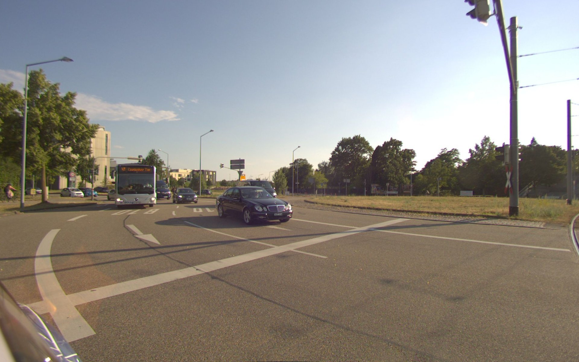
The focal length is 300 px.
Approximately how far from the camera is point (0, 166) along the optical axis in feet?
119

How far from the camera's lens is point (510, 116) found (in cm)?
1329

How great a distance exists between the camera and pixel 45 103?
23.0m

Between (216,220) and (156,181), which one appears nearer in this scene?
(216,220)

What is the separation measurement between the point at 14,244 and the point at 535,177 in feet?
245

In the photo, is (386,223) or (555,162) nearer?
(386,223)

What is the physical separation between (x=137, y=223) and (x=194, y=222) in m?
2.30

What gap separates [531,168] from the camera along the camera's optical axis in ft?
196

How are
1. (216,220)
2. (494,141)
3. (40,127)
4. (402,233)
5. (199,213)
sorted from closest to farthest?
(402,233) < (216,220) < (199,213) < (40,127) < (494,141)

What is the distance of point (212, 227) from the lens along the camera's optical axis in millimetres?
10567

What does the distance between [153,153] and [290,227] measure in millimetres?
70582

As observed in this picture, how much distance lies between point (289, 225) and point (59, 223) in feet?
30.3

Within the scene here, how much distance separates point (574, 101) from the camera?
81.5 ft

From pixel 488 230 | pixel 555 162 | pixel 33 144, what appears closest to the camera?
pixel 488 230

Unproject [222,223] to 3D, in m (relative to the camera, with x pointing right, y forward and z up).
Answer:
(-2.46, 11.78, -1.66)

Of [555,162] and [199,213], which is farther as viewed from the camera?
[555,162]

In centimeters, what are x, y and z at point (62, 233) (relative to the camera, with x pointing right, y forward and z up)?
(-690, 933, -162)

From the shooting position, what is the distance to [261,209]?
11.6m

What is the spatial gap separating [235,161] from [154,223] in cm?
2662

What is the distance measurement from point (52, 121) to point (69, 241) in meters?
19.9

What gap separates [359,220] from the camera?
12.9m

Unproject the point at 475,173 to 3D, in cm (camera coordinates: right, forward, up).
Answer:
(4019, 6341, 142)

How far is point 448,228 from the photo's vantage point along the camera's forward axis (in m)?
10.2
